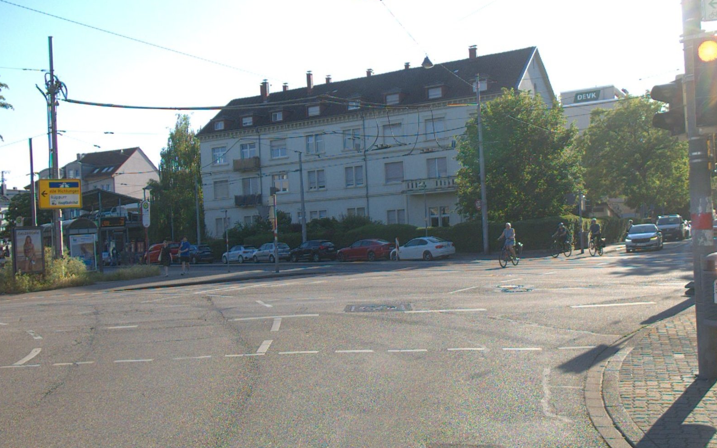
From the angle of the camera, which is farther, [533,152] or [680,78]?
[533,152]

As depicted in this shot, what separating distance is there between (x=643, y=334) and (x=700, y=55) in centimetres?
395

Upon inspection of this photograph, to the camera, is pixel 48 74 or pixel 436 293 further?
pixel 48 74

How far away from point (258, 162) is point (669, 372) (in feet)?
237

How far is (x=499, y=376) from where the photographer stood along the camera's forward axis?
765 centimetres

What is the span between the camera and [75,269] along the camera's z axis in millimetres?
33430

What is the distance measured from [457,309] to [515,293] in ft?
9.61

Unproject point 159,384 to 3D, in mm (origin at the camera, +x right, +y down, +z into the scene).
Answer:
(-2074, 1596, 7657)

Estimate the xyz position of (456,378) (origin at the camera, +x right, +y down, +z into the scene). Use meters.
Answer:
(1.01, 1.51, 7.54)

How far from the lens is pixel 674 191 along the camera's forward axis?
255 feet

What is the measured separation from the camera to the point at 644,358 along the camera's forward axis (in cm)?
815

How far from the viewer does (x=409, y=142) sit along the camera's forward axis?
69.5 meters

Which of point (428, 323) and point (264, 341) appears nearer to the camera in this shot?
point (264, 341)

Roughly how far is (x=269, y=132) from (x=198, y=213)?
1197 cm

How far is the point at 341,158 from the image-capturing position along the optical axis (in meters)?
73.2

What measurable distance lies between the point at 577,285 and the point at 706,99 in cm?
1069

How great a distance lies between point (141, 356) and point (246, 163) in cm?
6936

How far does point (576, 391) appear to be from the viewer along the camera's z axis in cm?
693

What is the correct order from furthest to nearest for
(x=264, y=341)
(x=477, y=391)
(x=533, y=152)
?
(x=533, y=152) → (x=264, y=341) → (x=477, y=391)

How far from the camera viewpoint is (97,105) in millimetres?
32280

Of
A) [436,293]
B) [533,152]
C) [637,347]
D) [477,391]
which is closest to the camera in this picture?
[477,391]

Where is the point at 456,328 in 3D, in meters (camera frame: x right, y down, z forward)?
(1.46, 1.48, 10.94)

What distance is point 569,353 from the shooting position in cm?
881
